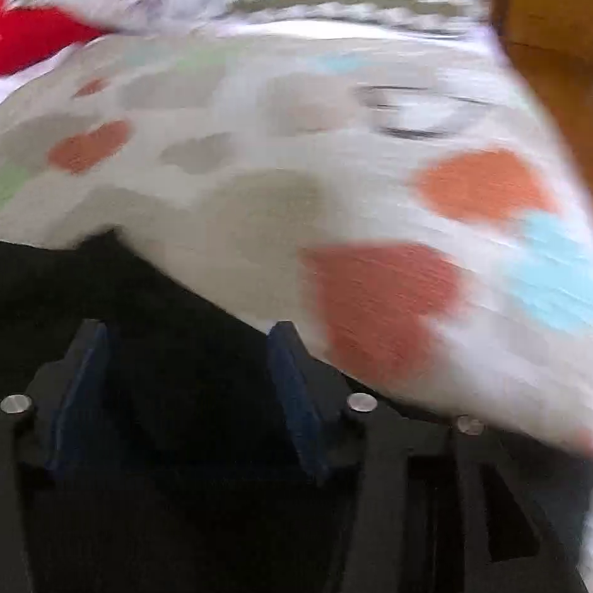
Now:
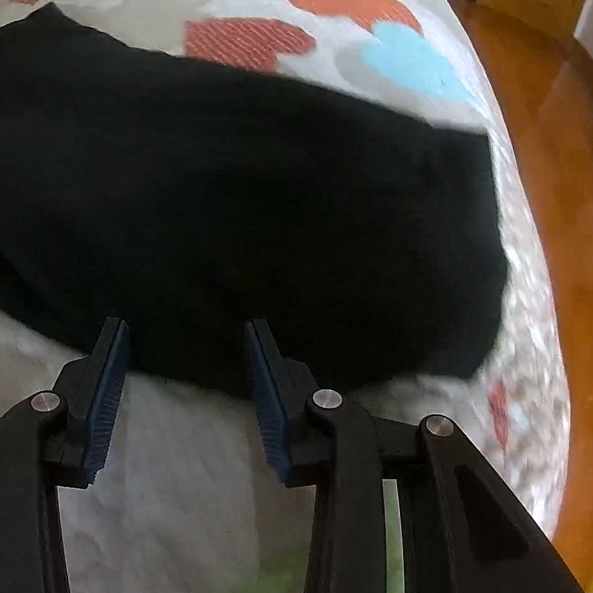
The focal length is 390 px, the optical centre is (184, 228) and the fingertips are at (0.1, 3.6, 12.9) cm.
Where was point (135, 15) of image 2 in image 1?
[228, 233]
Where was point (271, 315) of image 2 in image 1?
out of view
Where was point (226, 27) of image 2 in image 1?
[357, 265]
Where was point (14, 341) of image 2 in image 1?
out of view
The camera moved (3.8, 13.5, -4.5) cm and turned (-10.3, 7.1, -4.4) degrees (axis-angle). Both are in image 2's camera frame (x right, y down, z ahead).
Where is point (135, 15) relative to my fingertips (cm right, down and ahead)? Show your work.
Same point in image 1: (228, 233)
Lens distortion: too large to triangulate
Depth ≈ 28.7 cm
Right of the camera ≈ -4.0 cm
Down from the camera ≈ -17.6 cm
From the fingertips = (right, down, depth) − fingertips = (-4.0, -17.6, 28.7) − (0.1, 3.6, 12.9) = (-4.1, -21.2, 15.8) cm
Would the fingertips close on that exact spot? no
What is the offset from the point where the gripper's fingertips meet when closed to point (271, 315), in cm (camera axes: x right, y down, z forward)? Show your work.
Same point in image 1: out of view, so can't triangulate
Depth ≈ 12.2 cm
Right of the camera = (x − centre x) × depth / focal length = (271 − 184) × 12.2 / 390 = 2.7 cm
Down from the camera = (y − centre y) × depth / focal length = (315 − 228) × 12.2 / 390 = 2.7 cm
From the fingertips = (right, down, depth) − fingertips = (2.7, 2.7, 12.2) − (0.1, 3.6, 12.9) = (2.6, -0.9, -0.7) cm
Would the fingertips close on that exact spot? maybe
